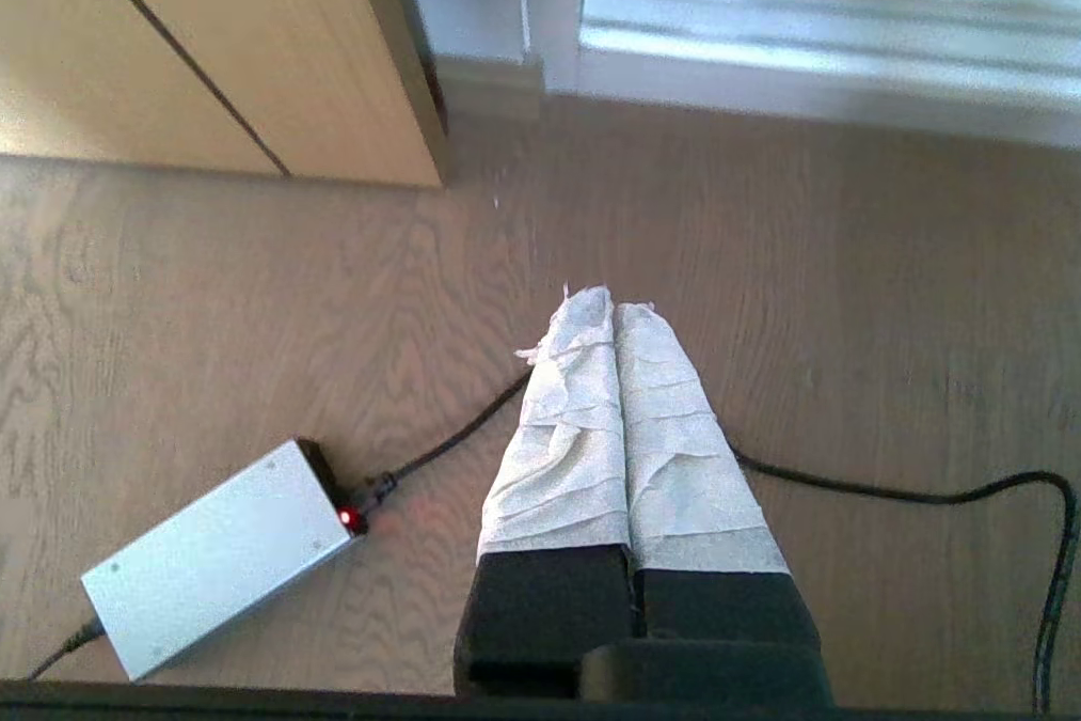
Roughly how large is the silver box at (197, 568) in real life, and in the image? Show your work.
Real size ≈ 21.7 cm
Endpoints: (105, 628), (322, 490)
Size in pixels = sqrt((322 - 105)^2 + (628 - 490)^2) = 257 px
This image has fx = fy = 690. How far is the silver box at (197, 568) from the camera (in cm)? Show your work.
Distance = focal length * real size / size in pixels = 690 * 21.7 / 257 = 58.3 cm
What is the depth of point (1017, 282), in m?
0.683
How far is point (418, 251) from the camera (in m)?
0.706
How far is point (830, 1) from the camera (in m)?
0.676
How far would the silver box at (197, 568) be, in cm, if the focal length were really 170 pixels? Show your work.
Distance = focal length * real size / size in pixels = 170 * 21.7 / 257 = 14.4 cm
